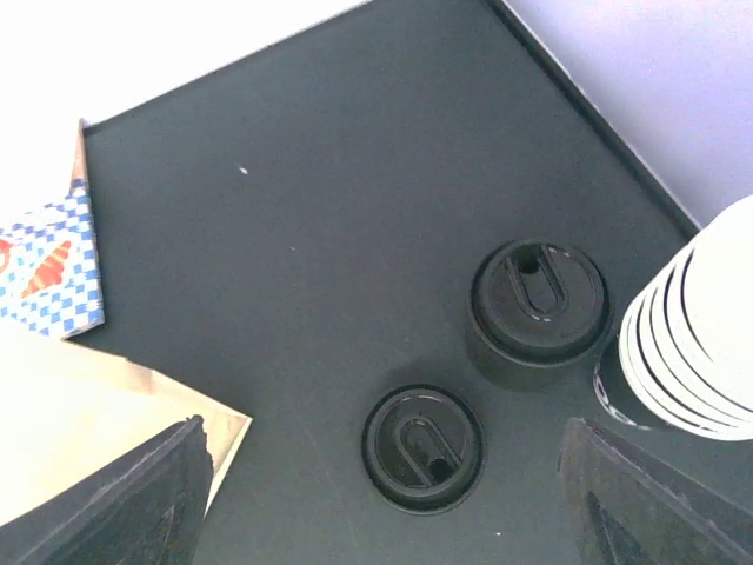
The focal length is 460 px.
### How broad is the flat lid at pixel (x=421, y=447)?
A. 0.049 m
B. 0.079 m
B

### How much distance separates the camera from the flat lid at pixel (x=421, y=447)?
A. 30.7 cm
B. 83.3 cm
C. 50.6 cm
A

